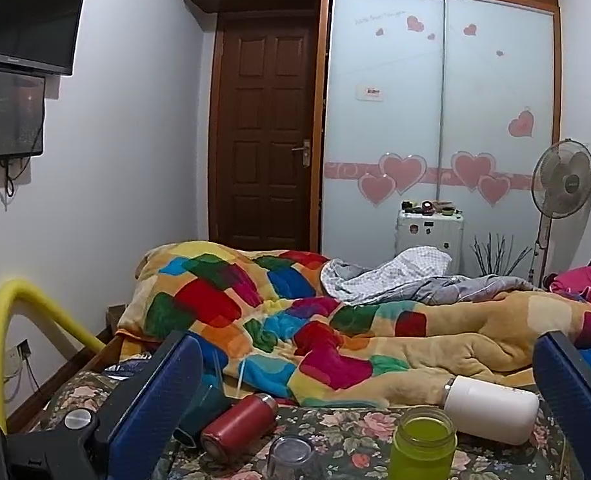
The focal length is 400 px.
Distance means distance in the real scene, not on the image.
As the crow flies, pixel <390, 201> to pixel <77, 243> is 1.76 meters.
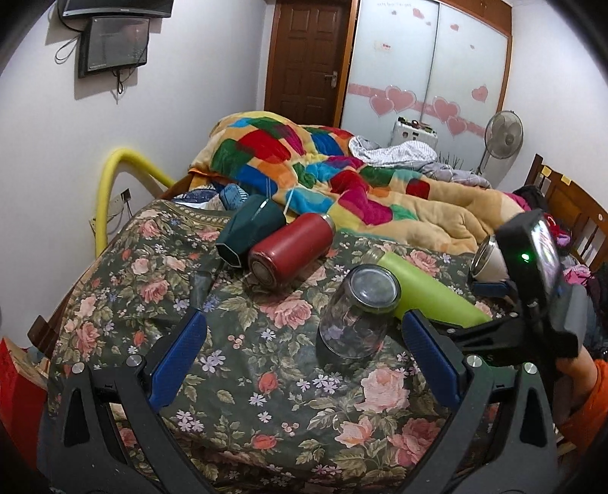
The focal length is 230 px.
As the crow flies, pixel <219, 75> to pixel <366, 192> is 1.79 meters.
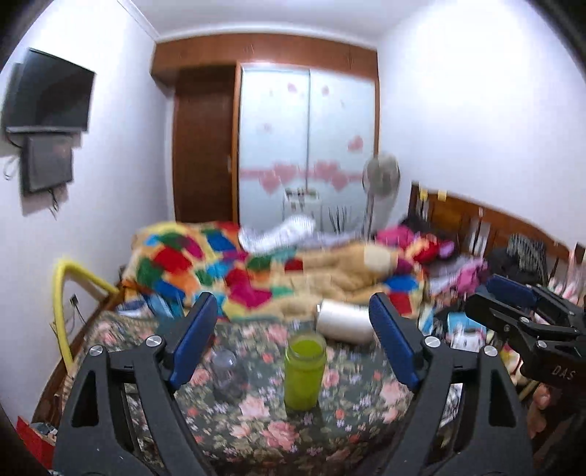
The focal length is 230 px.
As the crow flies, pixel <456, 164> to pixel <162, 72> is 2.89 meters.
